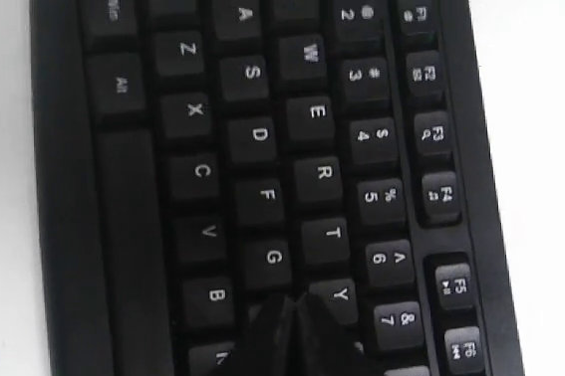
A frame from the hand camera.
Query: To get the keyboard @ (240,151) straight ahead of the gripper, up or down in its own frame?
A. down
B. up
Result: B.
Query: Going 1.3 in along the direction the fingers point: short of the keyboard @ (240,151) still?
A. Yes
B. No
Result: A.
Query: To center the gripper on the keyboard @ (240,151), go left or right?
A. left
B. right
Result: A.
